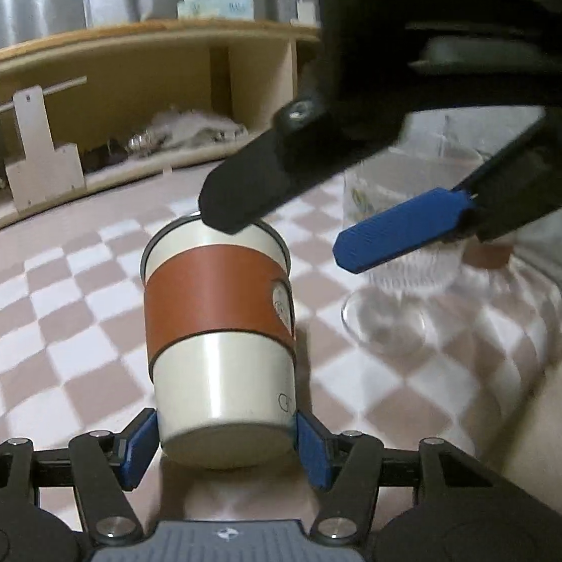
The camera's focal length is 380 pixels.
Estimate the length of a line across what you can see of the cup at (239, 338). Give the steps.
Physical span ~ 6.0 cm
Endpoints: (146, 346), (296, 334)
Apparent span = sqrt((296 - 146)**2 + (346 - 334)**2) = 150 px
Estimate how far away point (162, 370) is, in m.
0.140
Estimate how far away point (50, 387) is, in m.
0.214
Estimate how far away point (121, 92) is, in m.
0.762
